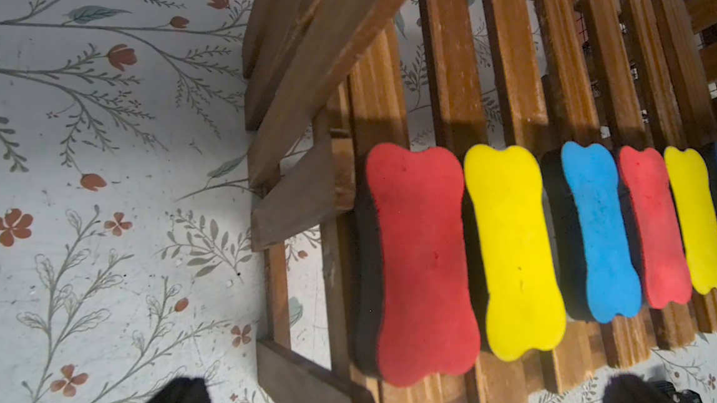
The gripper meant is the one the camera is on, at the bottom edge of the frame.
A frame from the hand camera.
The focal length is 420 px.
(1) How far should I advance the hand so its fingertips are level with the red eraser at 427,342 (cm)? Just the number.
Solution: 2.7
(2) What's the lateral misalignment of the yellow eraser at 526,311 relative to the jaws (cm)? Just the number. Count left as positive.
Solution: -4.5
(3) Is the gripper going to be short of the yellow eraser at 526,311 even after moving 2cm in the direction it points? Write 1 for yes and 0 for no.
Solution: 1
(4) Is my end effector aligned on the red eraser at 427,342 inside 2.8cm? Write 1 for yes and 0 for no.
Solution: 1
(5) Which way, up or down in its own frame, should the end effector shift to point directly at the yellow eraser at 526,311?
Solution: down
